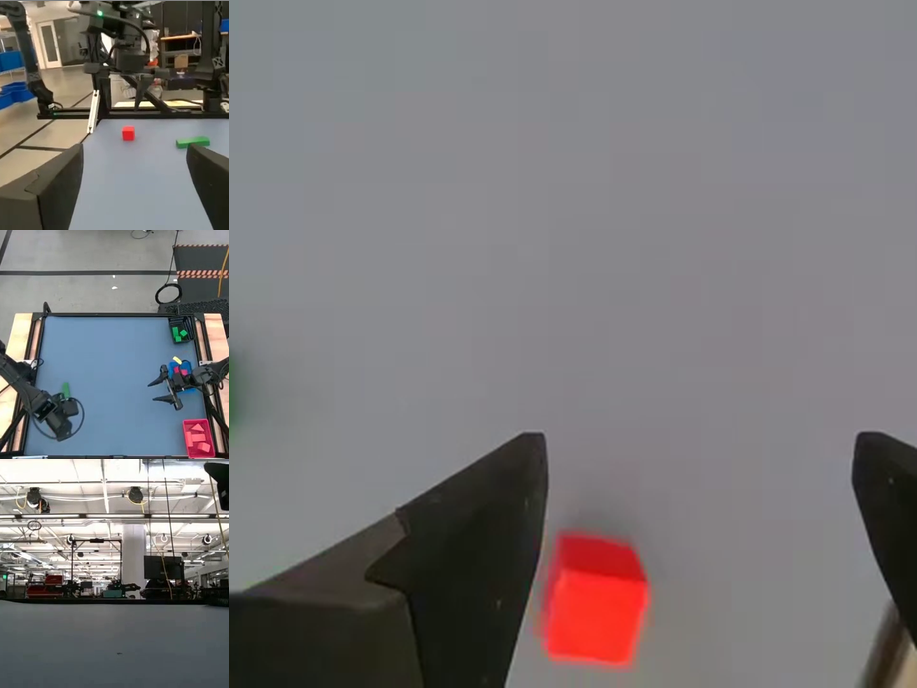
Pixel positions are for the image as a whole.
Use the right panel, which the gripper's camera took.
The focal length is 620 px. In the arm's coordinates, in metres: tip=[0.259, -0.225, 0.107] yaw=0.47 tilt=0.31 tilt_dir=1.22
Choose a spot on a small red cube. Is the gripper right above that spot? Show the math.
Small red cube: pixel (597, 596)
Where the gripper would land: (609, 370)
Error right in the image ≈ -0.008 m
Error up in the image ≈ -0.070 m
Image right, in the arm's axes = (cos(yaw), sin(yaw)) = (cos(0.47), sin(0.47)) = (0.892, 0.453)
Image up, in the arm's axes = (-sin(yaw), cos(yaw)) = (-0.453, 0.892)
Move = error right × image right + error up × image up = -0.008 × (0.892, 0.453) + (-0.070) × (-0.453, 0.892) = (0.025, -0.066) m
Target = tip + move = (0.259, -0.225) + (0.025, -0.066) = (0.284, -0.291) m
Length of the move = √(0.025² + (-0.066)²) = 0.071 m
Lined up (within 0.02 m)? 0.071 ≥ 0.02, so no
